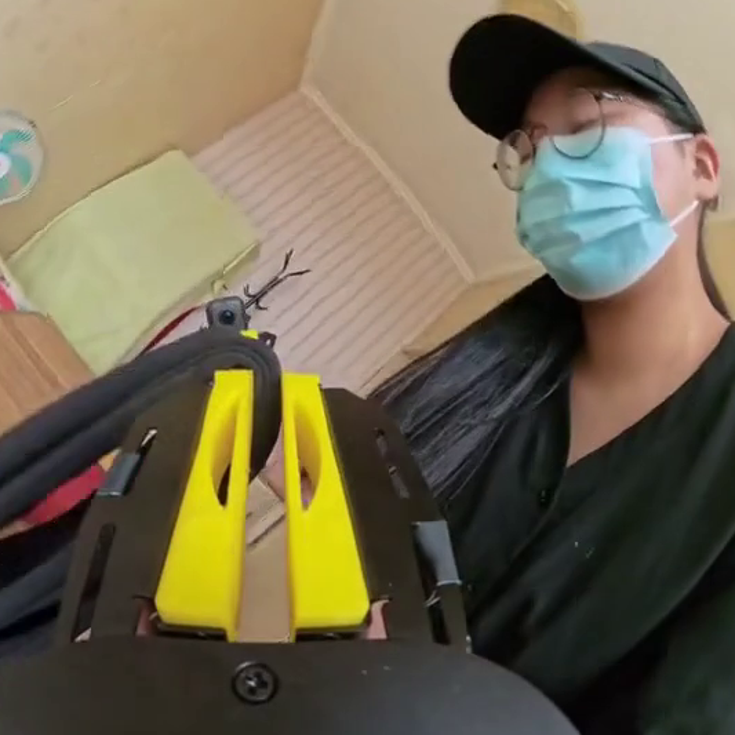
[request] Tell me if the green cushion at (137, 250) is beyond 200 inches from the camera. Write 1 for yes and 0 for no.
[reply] 0
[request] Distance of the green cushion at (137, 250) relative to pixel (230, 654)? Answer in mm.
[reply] approximately 2205 millimetres
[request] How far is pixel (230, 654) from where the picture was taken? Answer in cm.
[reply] approximately 4.5 centimetres
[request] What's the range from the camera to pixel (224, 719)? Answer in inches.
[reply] approximately 1.5 inches
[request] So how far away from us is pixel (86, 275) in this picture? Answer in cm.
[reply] approximately 161.3 centimetres
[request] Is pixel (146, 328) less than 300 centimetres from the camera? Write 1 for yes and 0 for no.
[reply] 1
